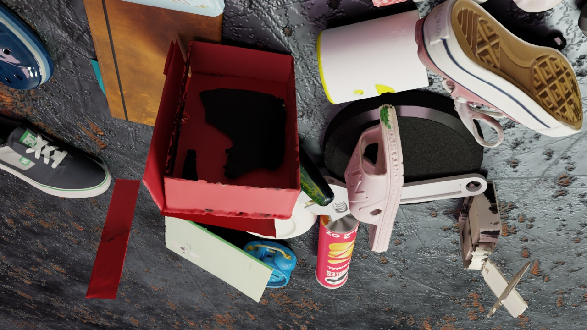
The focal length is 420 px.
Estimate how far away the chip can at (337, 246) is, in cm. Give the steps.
Edge pixels: (342, 217), (336, 288)
Physical size across the line of sight ≈ 13.7 cm
Size in the image = sqrt((342 - 336)^2 + (288 - 217)^2) = 71 px
Distance = focal length * physical size / size in the image = 420 * 13.7 / 71 = 81.0 cm
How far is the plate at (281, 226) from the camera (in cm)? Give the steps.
Edge pixels: (254, 235), (306, 201)
Physical size across the line of sight ≈ 11.5 cm
Size in the image = sqrt((306 - 254)^2 + (235 - 201)^2) = 62 px
Distance = focal length * physical size / size in the image = 420 * 11.5 / 62 = 77.9 cm
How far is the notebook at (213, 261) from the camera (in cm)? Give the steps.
Edge pixels: (165, 224), (266, 286)
Physical size across the line of sight ≈ 25.1 cm
Size in the image = sqrt((266 - 165)^2 + (286 - 224)^2) = 119 px
Distance = focal length * physical size / size in the image = 420 * 25.1 / 119 = 88.6 cm
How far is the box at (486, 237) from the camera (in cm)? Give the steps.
Edge pixels: (465, 197), (519, 315)
Physical size across the line of sight ≈ 19.2 cm
Size in the image = sqrt((519 - 465)^2 + (315 - 197)^2) = 130 px
Distance = focal length * physical size / size in the image = 420 * 19.2 / 130 = 62.0 cm
